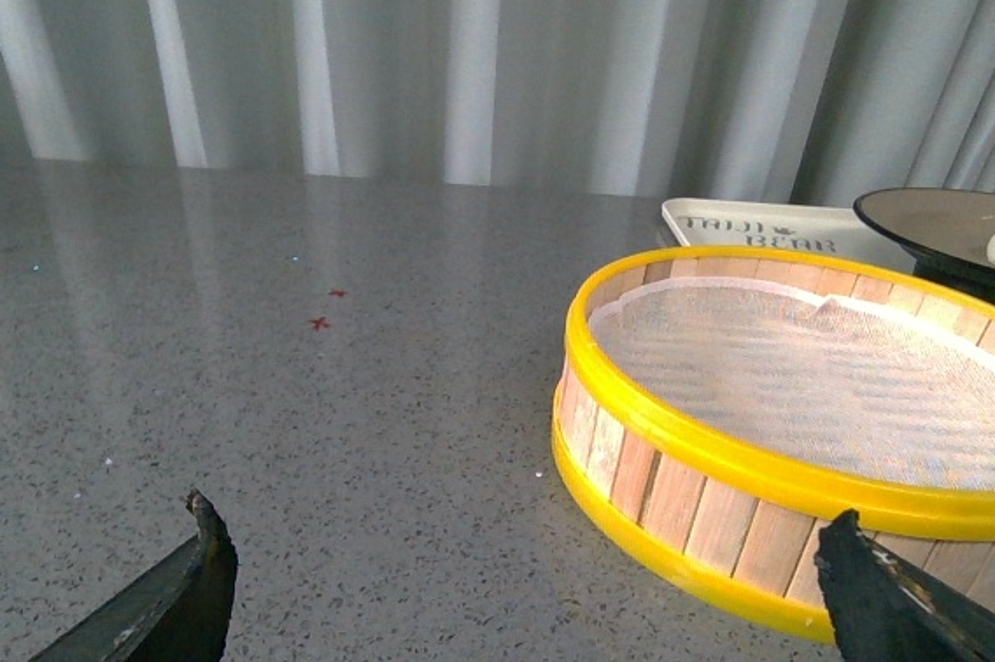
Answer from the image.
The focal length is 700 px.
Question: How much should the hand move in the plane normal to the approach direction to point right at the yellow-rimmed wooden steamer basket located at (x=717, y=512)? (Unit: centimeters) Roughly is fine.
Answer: right 8 centimeters, then down 8 centimeters

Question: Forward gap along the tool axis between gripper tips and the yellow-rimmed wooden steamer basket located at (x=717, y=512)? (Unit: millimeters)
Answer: approximately 108 millimeters

